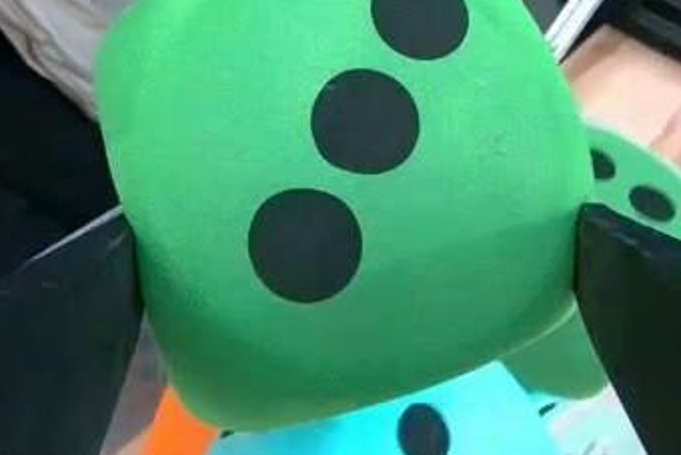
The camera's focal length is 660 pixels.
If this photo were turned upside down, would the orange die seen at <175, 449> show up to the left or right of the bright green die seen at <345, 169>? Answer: right
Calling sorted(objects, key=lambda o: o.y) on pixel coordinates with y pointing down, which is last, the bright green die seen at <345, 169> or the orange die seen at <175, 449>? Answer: the orange die
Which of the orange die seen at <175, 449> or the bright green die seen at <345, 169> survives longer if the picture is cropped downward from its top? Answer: the orange die
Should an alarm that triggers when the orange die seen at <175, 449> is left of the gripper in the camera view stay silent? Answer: no
